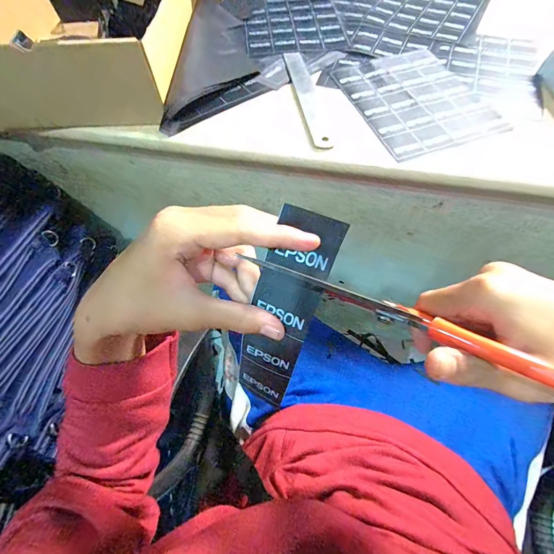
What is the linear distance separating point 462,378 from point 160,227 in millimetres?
174

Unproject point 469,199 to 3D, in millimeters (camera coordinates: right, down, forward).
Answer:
(252, -102, 427)

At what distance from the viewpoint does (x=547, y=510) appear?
1.569 ft

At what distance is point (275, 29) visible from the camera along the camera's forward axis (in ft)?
1.79

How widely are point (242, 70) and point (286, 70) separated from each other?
66 mm

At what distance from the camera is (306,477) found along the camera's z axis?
0.35 meters

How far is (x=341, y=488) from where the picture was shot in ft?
1.09

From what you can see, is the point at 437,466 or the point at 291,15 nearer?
the point at 437,466

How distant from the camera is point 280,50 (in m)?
0.51

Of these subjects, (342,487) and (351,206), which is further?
(351,206)

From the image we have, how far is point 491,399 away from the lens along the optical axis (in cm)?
44.2

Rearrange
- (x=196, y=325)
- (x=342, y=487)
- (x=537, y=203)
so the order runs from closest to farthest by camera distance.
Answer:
(x=196, y=325)
(x=342, y=487)
(x=537, y=203)

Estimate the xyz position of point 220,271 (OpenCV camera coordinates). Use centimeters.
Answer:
(-3.8, -0.3, 22.0)

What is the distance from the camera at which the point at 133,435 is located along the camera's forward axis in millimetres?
285

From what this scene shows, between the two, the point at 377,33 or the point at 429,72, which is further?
the point at 377,33

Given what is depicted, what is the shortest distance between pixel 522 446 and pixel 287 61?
63.2cm

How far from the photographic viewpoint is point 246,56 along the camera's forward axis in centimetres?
49.8

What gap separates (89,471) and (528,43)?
795 mm

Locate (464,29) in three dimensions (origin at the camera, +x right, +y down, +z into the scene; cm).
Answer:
(30.7, -40.5, 53.4)

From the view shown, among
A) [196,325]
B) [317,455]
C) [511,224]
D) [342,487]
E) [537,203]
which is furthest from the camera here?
[511,224]

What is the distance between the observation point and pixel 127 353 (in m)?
0.23

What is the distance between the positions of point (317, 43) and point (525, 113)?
0.32 meters

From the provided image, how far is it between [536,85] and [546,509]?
605mm
